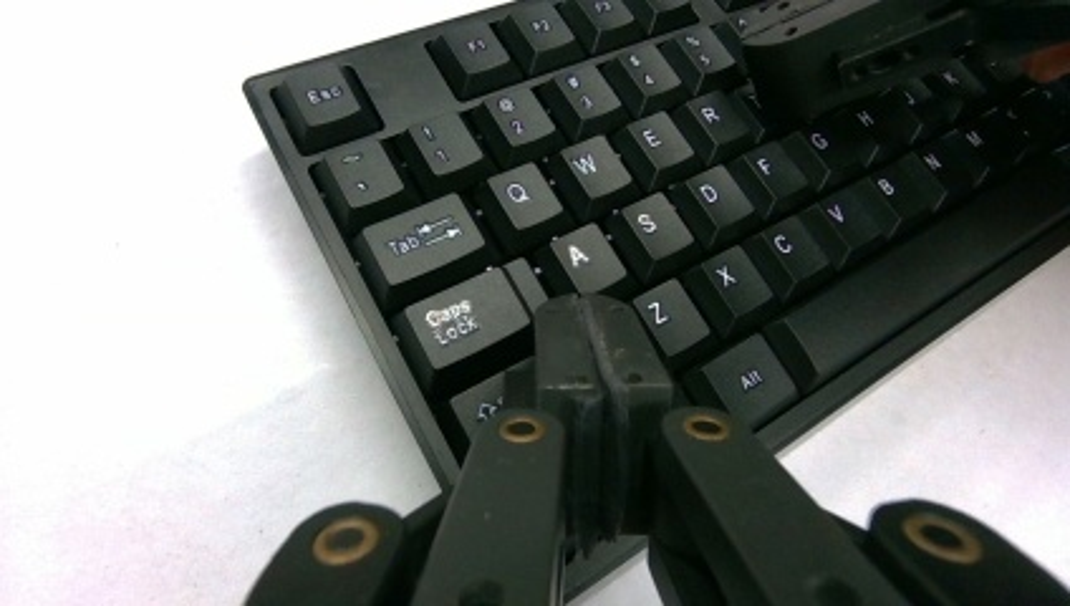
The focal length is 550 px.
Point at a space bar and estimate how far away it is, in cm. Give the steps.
Pixel: (841, 324)
Endpoints: (909, 241), (945, 296)
Size in pixels = √((945 − 909)² + (296 − 241)²) = 66 px
True size ≈ 1.6 cm
Distance = focal length × true size / size in pixels = 550 × 1.6 / 66 = 13.3 cm
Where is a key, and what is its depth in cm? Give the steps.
Pixel: (422, 248)
Endpoints: (367, 274), (475, 226)
Size in pixels = √((475 − 367)² + (274 − 226)²) = 118 px
True size ≈ 2.4 cm
Distance = focal length × true size / size in pixels = 550 × 2.4 / 118 = 11.2 cm
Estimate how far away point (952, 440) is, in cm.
13.8
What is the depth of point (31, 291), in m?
0.114
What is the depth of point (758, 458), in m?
0.061
